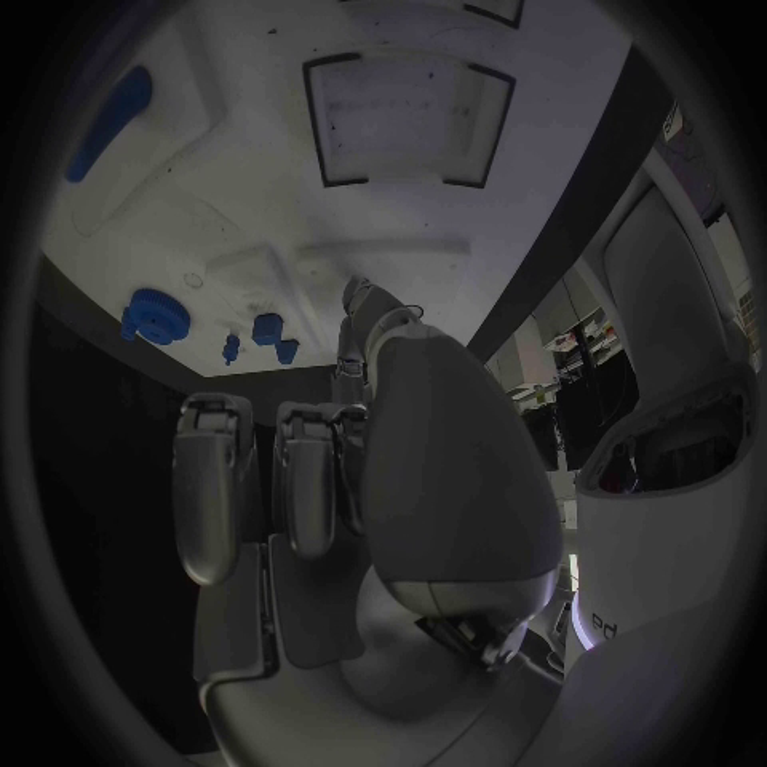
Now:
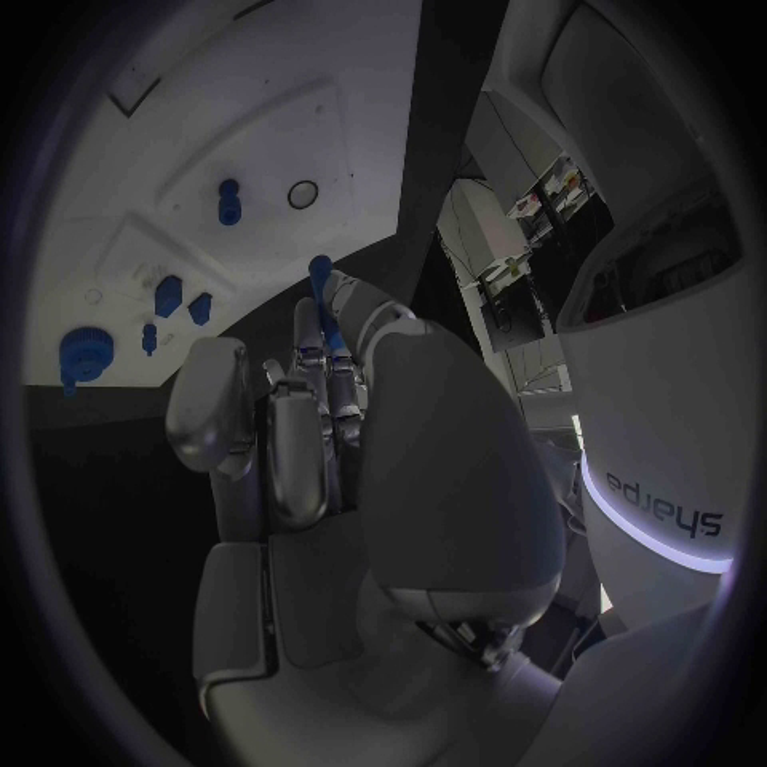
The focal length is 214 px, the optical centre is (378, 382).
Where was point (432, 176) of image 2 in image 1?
[503, 325]
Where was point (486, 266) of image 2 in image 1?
[515, 385]
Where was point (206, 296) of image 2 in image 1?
[295, 342]
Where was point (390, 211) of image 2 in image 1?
[462, 341]
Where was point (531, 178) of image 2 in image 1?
[573, 318]
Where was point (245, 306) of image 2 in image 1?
[318, 361]
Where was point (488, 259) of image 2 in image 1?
[518, 380]
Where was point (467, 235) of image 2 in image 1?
[503, 352]
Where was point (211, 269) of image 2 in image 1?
[311, 325]
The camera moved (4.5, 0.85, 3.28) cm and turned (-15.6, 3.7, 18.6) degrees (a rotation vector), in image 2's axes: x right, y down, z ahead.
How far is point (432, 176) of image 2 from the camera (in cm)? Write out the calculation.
Match in image 1: (503, 325)
Lens distortion: too large to triangulate
Depth ≈ 16.6 cm
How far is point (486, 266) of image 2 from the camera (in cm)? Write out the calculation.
Match in image 1: (515, 385)
Lens distortion: too large to triangulate
Depth ≈ 129.5 cm
